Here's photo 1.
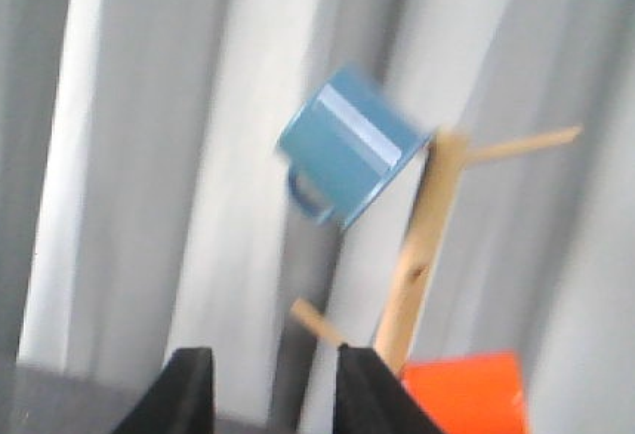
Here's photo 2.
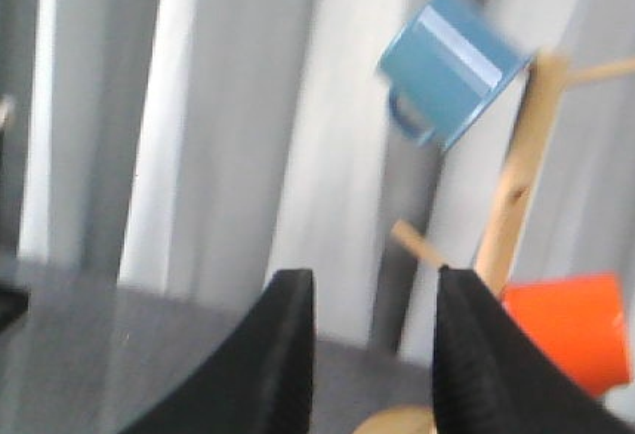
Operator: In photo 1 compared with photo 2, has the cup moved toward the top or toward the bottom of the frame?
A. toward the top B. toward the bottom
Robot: B.
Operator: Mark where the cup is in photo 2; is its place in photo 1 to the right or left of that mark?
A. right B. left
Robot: B.
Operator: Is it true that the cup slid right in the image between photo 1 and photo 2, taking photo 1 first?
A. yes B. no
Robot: A.
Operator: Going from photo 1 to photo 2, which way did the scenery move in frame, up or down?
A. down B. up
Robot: B.
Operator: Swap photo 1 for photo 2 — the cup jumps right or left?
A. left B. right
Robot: B.
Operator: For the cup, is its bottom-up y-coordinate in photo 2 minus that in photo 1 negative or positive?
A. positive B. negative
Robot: A.
